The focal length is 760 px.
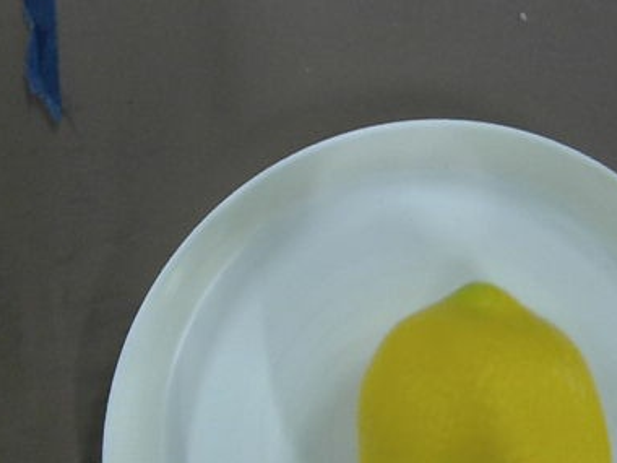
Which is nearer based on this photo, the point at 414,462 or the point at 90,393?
the point at 414,462

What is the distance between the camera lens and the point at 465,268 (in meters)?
0.227

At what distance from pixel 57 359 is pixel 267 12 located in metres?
0.122

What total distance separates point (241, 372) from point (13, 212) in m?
0.083

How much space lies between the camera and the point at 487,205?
0.738 feet

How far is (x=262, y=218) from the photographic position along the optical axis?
0.714 feet

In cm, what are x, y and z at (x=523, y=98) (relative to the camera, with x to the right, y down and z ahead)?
(6.7, -4.1, 23.2)

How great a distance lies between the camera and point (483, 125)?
0.216 meters

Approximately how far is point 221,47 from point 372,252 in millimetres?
77

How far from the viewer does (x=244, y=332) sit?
8.84 inches

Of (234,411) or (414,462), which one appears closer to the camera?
(414,462)

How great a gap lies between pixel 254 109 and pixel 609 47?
11.3 cm

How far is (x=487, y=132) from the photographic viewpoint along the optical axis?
0.216 metres

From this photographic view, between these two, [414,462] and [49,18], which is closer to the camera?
[414,462]

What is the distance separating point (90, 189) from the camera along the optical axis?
23.0cm

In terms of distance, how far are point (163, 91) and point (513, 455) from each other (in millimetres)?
143

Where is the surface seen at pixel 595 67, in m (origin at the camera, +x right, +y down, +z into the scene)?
(0.090, -0.051, 0.233)

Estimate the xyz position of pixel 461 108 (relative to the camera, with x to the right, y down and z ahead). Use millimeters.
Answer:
(47, -38, 232)

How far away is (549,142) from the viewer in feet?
0.709

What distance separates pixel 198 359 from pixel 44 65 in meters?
0.099

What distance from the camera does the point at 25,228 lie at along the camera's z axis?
0.230 m
